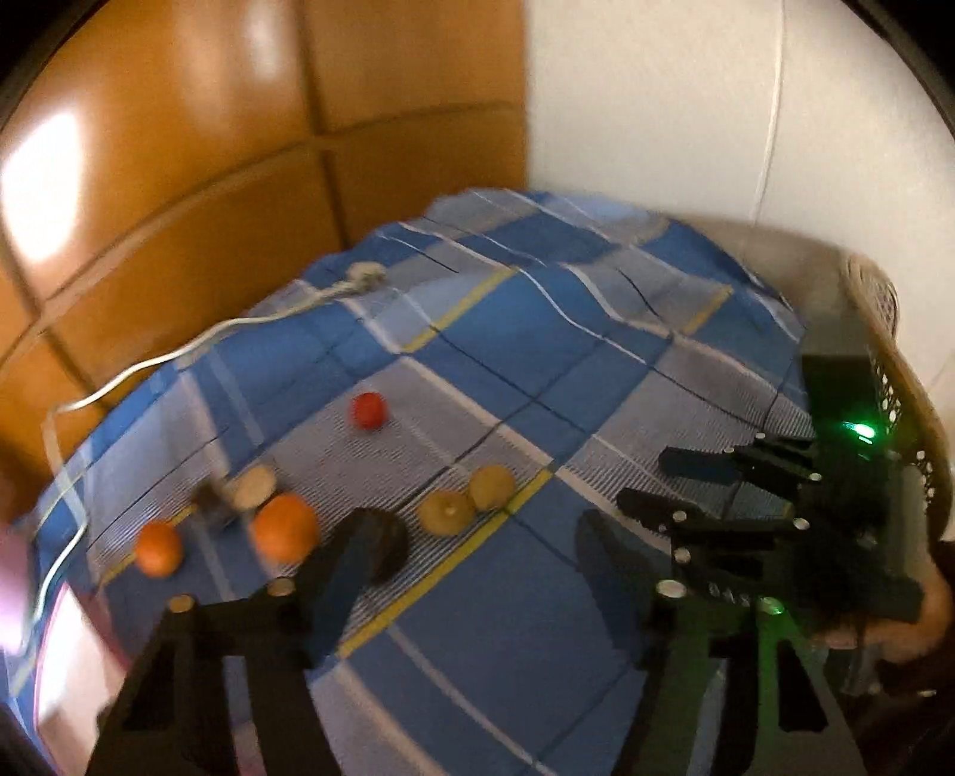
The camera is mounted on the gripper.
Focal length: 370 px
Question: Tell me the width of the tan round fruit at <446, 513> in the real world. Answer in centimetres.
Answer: 3.1 centimetres

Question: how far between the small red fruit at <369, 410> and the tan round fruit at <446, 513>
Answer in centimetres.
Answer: 9.4 centimetres

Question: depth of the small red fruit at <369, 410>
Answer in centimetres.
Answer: 24.2 centimetres

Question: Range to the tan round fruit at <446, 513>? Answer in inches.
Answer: 7.5 inches

